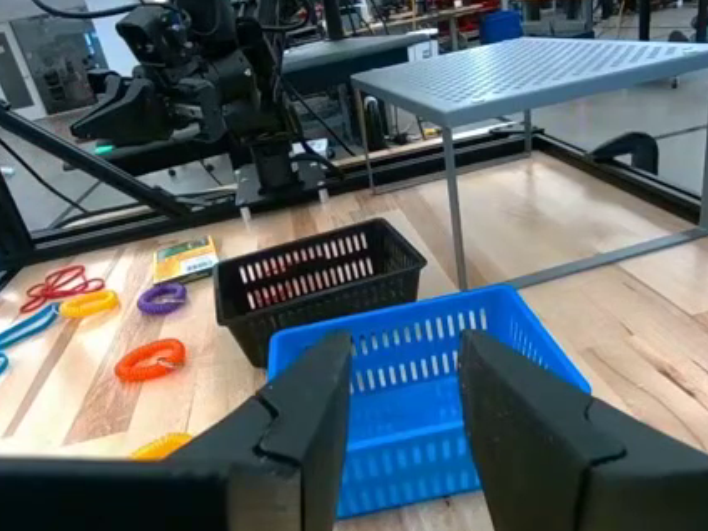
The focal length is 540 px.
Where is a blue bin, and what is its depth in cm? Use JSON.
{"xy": [409, 465], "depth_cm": 25.1}
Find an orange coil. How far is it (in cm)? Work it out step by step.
Pixel: (164, 349)
Endpoints: (116, 373), (184, 350)
Apparent size = √((184 - 116)² + (373 - 350)²) = 72 px
Actual size ≈ 5.6 cm
Distance from the camera = focal length × actual size / apparent size = 540 × 5.6 / 72 = 42.0 cm
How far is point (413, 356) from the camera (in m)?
0.348
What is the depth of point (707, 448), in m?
0.272
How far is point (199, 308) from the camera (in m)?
0.516
